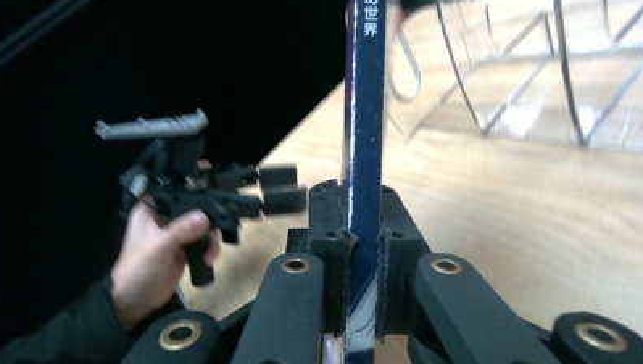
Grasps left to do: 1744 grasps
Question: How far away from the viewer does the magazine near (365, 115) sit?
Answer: 8.1 cm

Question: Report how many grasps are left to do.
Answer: There are 1744 grasps left to do.

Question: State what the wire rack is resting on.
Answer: The wire rack is on a light wood-grain surface.

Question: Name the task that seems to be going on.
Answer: Handling a book near a wire rack

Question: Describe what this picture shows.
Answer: A black gripper holds a dark blue, book-like item upright over a light wooden surface, with a wire rack behind it and a person's hand holding another gripper device on the left.

